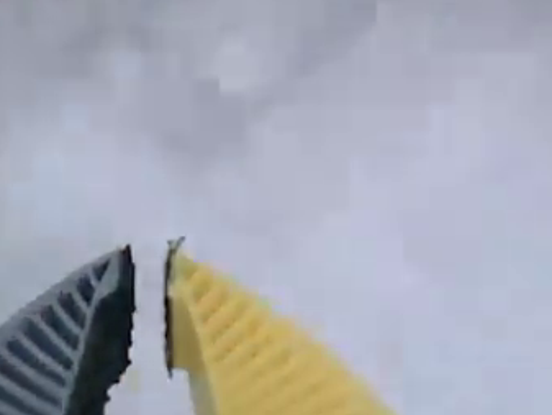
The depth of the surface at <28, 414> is 9.1 centimeters.
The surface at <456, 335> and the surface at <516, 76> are 6.2 centimeters apart.
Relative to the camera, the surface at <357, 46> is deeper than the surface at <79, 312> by 6.6 centimeters.
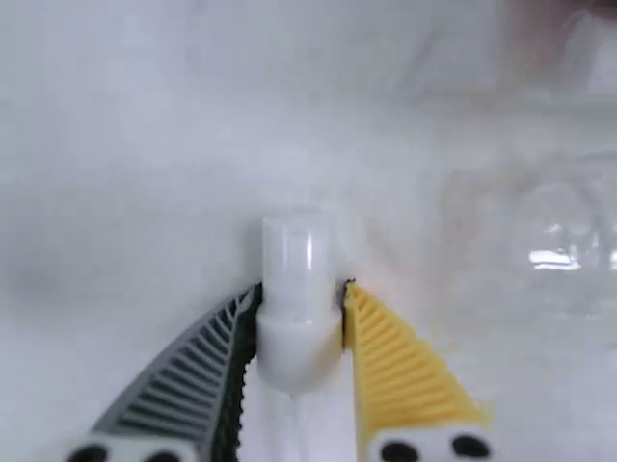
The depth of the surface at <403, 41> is 11.5 centimeters.
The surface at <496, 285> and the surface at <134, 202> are 11.1 centimeters apart.
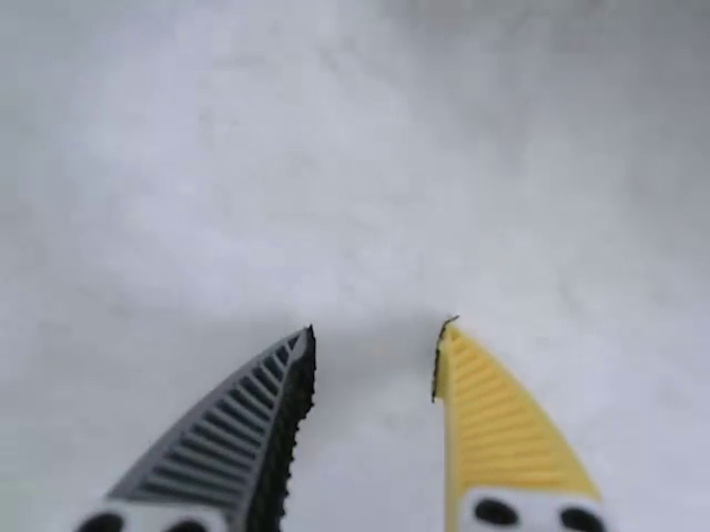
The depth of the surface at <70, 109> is 13.1 centimeters.
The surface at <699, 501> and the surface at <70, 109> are 21.1 centimeters apart.
